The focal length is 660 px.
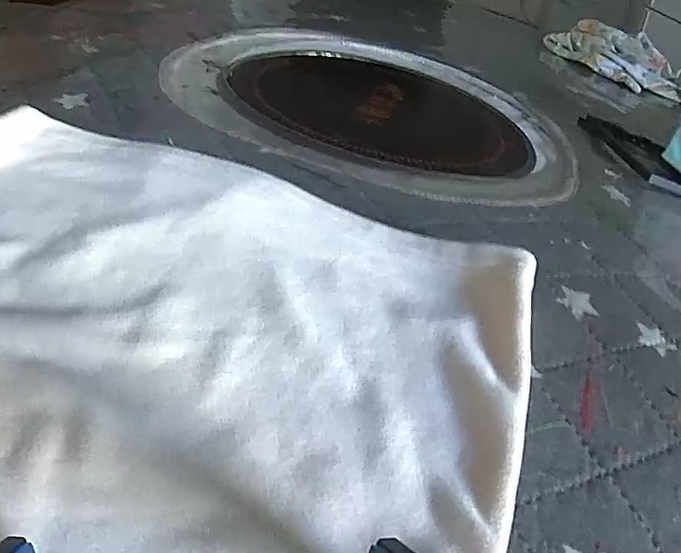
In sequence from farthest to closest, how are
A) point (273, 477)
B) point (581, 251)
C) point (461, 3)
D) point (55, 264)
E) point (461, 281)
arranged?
point (461, 3)
point (581, 251)
point (461, 281)
point (55, 264)
point (273, 477)

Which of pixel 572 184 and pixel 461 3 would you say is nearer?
pixel 572 184

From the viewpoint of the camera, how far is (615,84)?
2.571ft

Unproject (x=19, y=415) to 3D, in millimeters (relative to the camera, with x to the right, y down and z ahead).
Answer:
(-97, 41, 180)

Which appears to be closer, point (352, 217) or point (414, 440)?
point (414, 440)

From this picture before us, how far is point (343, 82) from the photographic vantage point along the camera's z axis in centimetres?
51.7

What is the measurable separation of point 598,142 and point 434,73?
16.1 cm

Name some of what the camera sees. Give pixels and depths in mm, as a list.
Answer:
- round dark cooktop [379, 109]: 482 mm
- grey star-patterned table [672, 451]: 248 mm
- cream-white garment [166, 380]: 207 mm

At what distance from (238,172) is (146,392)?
0.140 metres

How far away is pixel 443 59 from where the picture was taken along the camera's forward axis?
644mm

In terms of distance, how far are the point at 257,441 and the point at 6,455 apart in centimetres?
7.6

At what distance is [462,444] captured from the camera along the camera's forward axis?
21.3 cm

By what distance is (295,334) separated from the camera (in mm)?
239

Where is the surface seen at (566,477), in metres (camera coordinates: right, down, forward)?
(0.084, 0.068, 0.221)

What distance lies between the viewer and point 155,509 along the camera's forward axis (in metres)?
0.167

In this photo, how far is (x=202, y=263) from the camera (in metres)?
0.260

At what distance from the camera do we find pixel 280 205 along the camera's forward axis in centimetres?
29.7

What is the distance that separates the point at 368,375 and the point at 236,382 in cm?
4.8
